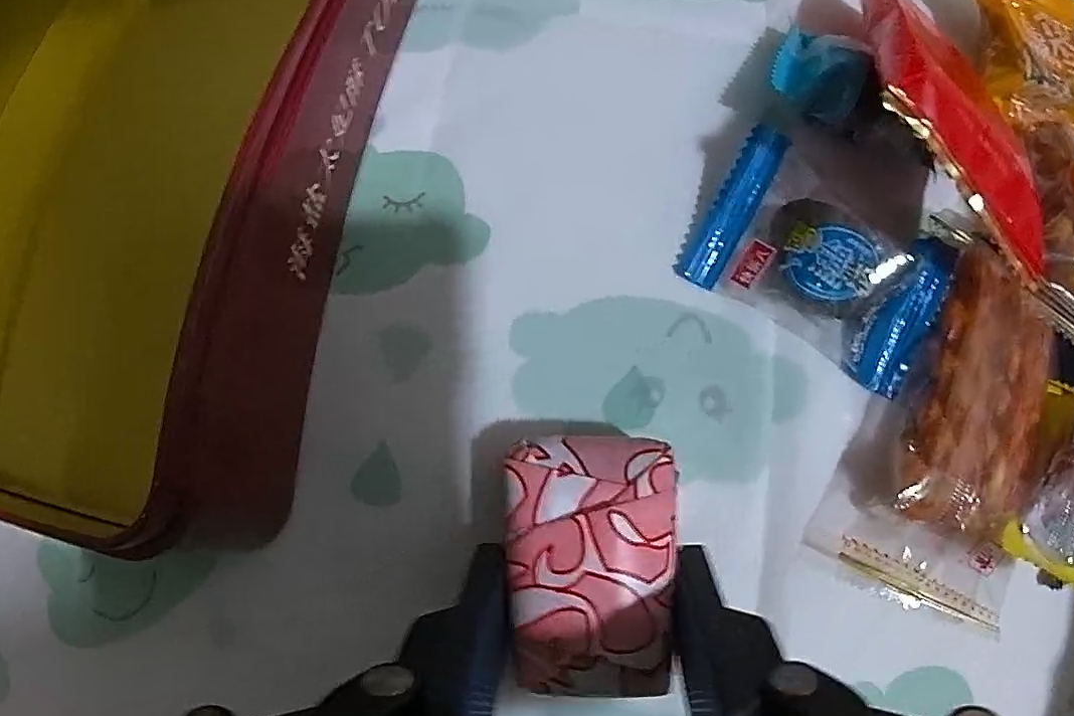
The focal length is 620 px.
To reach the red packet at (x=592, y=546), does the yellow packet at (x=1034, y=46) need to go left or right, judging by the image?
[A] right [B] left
B
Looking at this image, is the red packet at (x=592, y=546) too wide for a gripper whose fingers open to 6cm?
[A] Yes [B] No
B
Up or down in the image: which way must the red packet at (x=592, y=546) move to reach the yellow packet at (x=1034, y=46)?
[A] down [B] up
B
